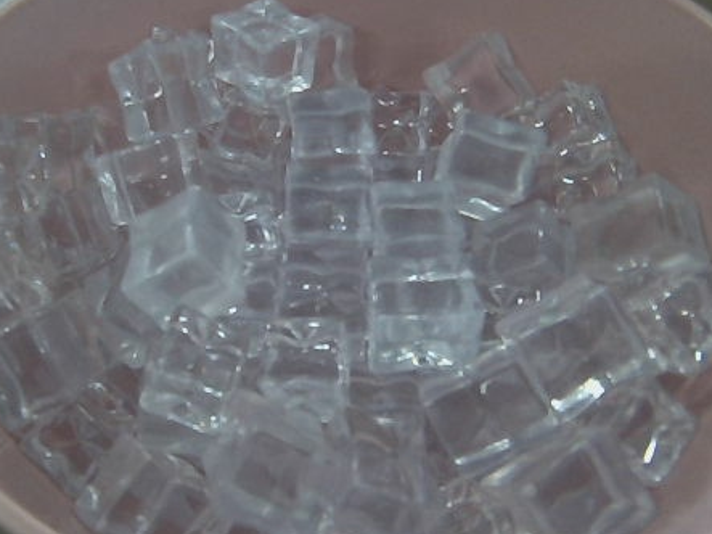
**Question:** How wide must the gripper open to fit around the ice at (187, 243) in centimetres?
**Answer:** 2.7 centimeters

